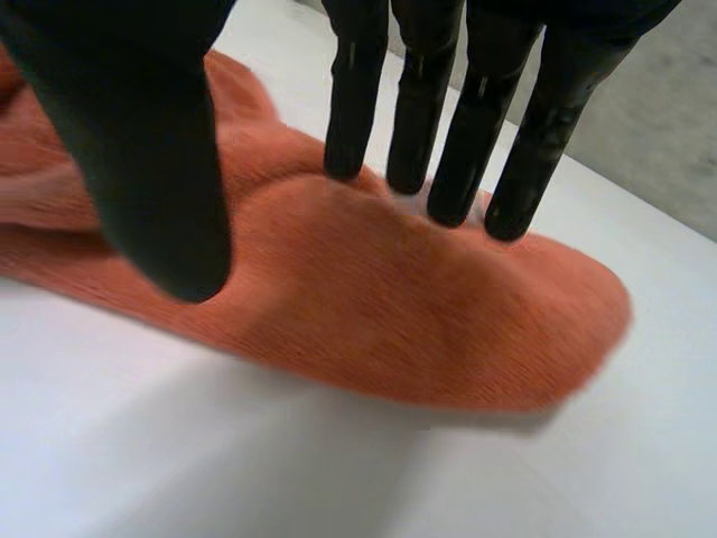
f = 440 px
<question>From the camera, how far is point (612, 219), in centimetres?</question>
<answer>51.2 cm.</answer>
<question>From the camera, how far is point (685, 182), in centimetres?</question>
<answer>56.3 cm.</answer>
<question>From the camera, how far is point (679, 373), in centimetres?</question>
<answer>35.5 cm.</answer>
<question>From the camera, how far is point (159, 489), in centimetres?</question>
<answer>21.0 cm.</answer>
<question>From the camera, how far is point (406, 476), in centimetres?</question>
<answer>24.2 cm.</answer>
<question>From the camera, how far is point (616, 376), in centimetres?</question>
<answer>33.5 cm.</answer>
